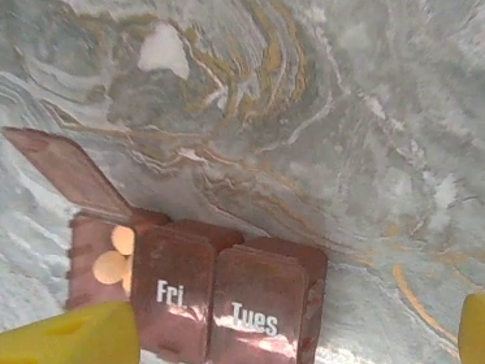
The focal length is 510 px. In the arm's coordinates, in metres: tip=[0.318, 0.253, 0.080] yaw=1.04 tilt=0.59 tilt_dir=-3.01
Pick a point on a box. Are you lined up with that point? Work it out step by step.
Box: pixel (233, 306)
Going straight down, the gripper lands at: (378, 249)
Offset right in the picture ≈ -0.037 m
Offset up in the picture ≈ -0.014 m
Picture right, in the arm's axes = (cos(yaw), sin(yaw)) = (cos(1.04), sin(1.04)) = (0.506, 0.862)
Picture up, in the arm's axes = (-sin(yaw), cos(yaw)) = (-0.862, 0.506)
Move = offset right * picture right + offset up * picture up = -0.037 * (0.506, 0.862) + (-0.014) * (-0.862, 0.506) = (-0.007, -0.039) m
New position = tip + move = (0.318, 0.253) + (-0.007, -0.039) = (0.311, 0.214) m
Length of the move = sqrt((-0.007)^2 + (-0.039)^2) = 0.040 m
Lined up (within 0.02 m)? 0.040 >= 0.02, so no
